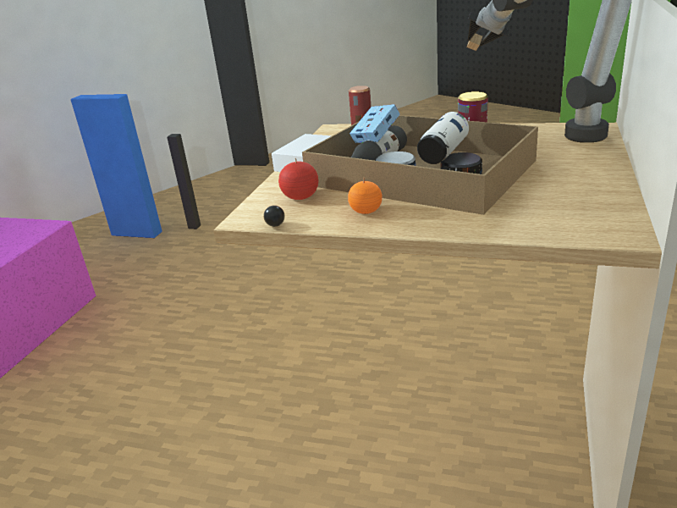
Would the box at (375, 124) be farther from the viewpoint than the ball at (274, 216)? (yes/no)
Yes
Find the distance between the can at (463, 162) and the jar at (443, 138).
It's about 0.07 meters.
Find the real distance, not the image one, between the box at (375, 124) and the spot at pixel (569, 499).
Just about 1.04 meters.
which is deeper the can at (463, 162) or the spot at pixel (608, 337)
Probably the spot at pixel (608, 337).
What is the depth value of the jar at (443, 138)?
The jar at (443, 138) sits about 1.20 meters away.
